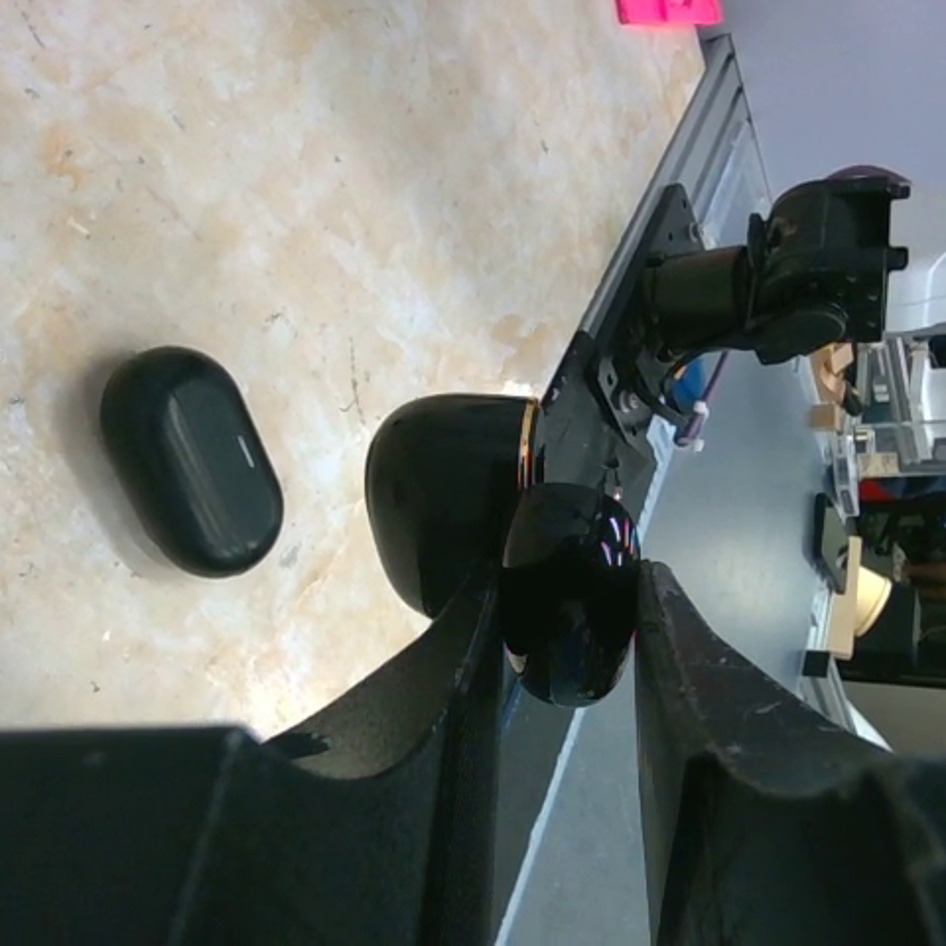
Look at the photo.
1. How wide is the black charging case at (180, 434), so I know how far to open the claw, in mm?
36
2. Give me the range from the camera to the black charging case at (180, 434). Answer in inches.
8.8
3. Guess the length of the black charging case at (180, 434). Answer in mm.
64
